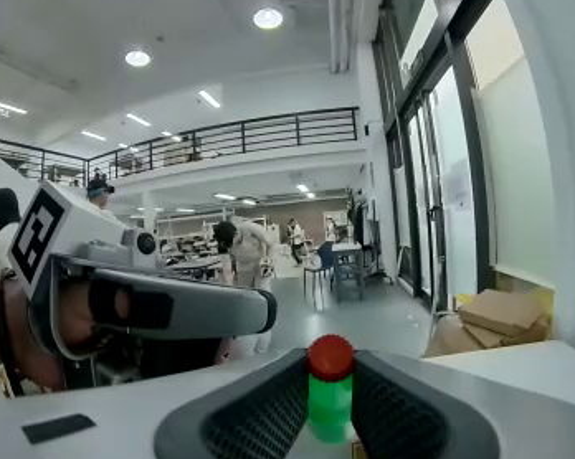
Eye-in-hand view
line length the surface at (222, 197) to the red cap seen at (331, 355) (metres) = 6.16
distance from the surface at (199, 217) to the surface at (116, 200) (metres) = 2.40
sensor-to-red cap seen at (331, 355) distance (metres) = 0.10
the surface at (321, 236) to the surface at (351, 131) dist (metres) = 2.48
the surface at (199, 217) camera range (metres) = 6.08
